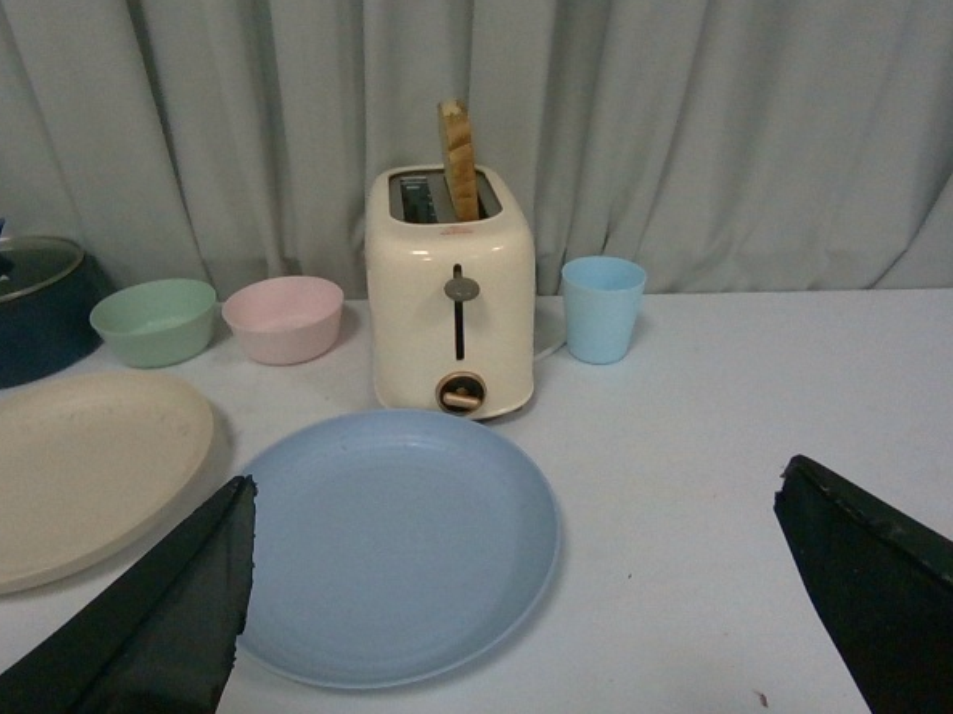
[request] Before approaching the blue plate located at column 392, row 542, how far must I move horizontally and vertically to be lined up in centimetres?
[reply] Left 4 cm and down 26 cm
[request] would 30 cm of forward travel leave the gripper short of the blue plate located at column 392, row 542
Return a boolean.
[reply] False
